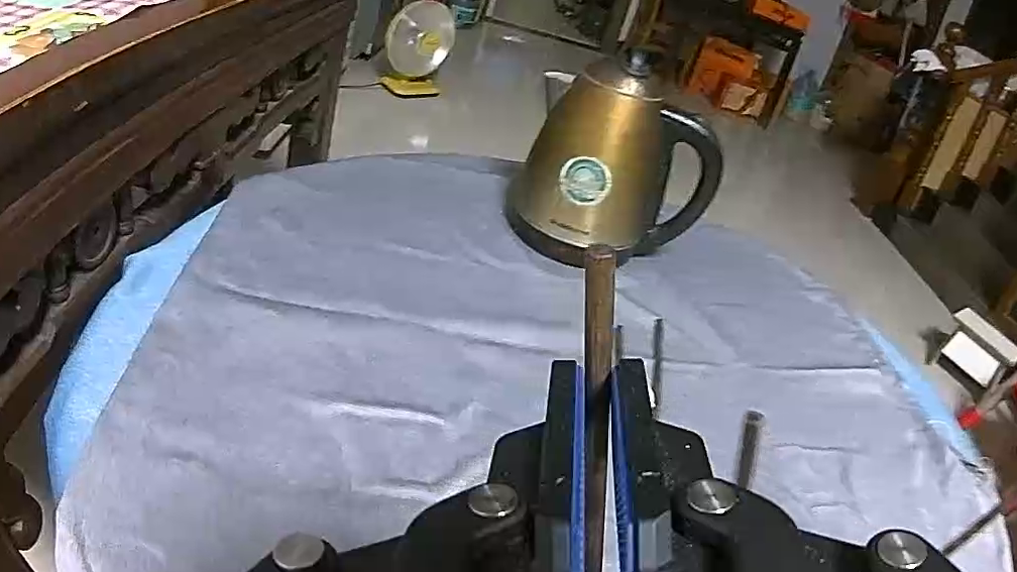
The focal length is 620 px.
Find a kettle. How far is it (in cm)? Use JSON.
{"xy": [589, 184], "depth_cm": 63.9}
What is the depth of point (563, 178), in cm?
64.4
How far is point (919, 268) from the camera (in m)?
2.732
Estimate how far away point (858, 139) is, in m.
4.571
